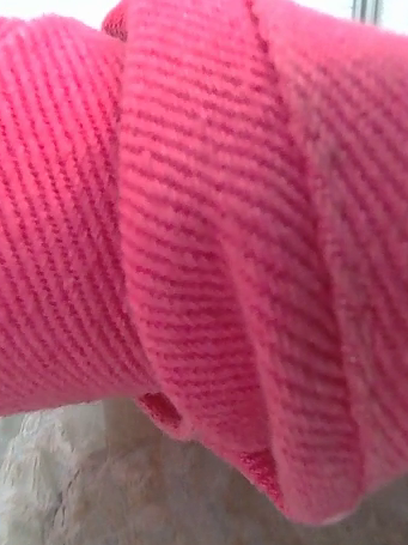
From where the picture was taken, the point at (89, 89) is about 2.4 inches away.
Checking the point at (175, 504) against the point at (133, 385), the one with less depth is the point at (133, 385).
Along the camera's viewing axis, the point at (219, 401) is 2.4 inches out.
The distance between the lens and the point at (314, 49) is 2.1 inches.
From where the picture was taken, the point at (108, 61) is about 2.4 inches away.
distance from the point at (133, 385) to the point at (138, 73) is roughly 1.6 inches
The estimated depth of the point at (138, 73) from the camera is 2.2 inches.
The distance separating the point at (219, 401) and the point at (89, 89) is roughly 1.7 inches.
